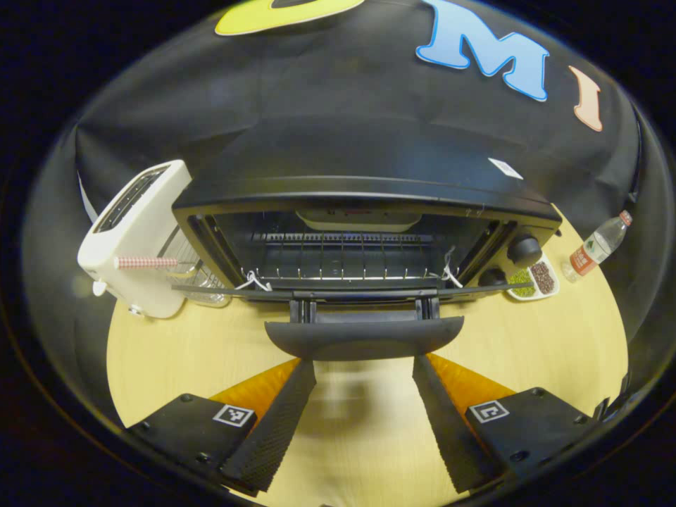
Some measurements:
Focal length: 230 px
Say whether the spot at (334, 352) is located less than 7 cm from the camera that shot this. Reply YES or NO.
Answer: NO
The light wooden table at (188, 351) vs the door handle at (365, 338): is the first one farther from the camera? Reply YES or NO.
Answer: YES
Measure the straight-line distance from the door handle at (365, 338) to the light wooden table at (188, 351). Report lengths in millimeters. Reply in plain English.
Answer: The Euclidean distance from the door handle at (365, 338) to the light wooden table at (188, 351) measures 276 mm.
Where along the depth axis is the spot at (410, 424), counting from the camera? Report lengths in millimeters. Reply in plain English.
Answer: The spot at (410, 424) has a depth from the camera of 168 mm.
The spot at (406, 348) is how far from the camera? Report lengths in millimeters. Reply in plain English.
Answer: The spot at (406, 348) appears at a camera distance of 106 mm.
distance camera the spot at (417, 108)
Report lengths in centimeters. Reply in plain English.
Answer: The z-distance from the camera to the spot at (417, 108) is 34.1 cm.
